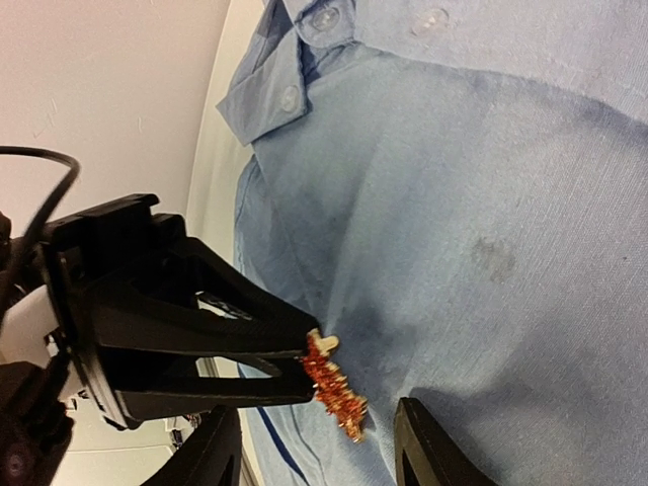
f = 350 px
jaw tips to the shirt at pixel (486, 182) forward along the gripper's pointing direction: 1.2cm
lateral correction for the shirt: Right
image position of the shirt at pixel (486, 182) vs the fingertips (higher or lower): Higher
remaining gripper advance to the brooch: 1.6cm
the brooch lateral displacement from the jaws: Right: 0.7cm
